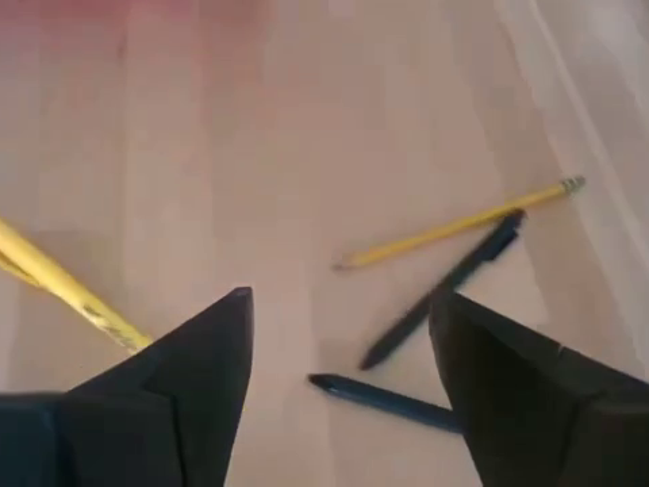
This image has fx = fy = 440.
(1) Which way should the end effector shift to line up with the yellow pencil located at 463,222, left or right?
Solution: Right.
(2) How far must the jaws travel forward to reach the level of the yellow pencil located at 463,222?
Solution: 6.1 inches.
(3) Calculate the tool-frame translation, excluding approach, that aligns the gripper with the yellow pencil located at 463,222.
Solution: Right by 3.5 inches / down by 1.0 inches.
